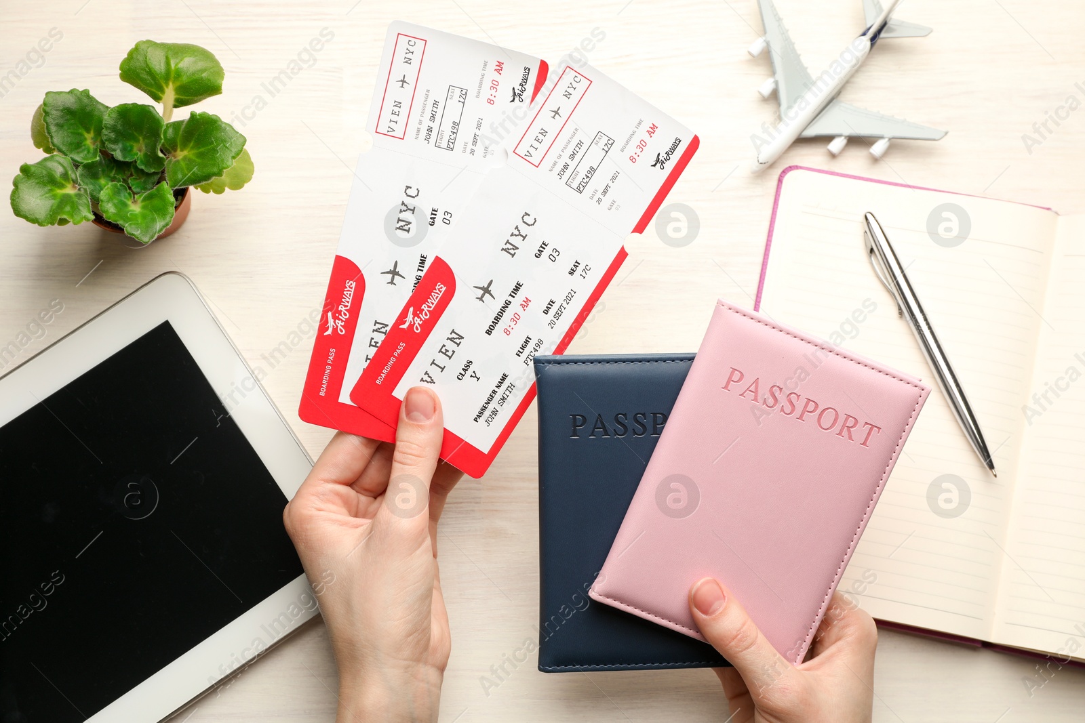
Question: How far from the camera would you say the silver pen clip is?
[A] 79.6 centimeters
[B] 39.3 centimeters
Answer: [B]

Question: How far from the camera would you say the lined notebook page at <979, 349> is?
[A] 38.9 centimeters
[B] 19.2 centimeters
[C] 9.5 centimeters
Answer: [A]

Question: How far from the camera would you say the navy blue passport cover at <596, 505> is?
[A] 34.9 centimeters
[B] 56.9 centimeters
Answer: [A]

Question: How far from the camera would you say the pen is?
[A] 38.7 centimeters
[B] 23.0 centimeters
Answer: [A]

Question: How far from the camera would you say the pink passport cover at <762, 480> is?
[A] 33.9 centimeters
[B] 15.5 centimeters
Answer: [A]

Question: How far from the camera would you say the boarding pass ticket at <409, 197> is?
[A] 35.8 centimeters
[B] 22.6 centimeters
Answer: [A]

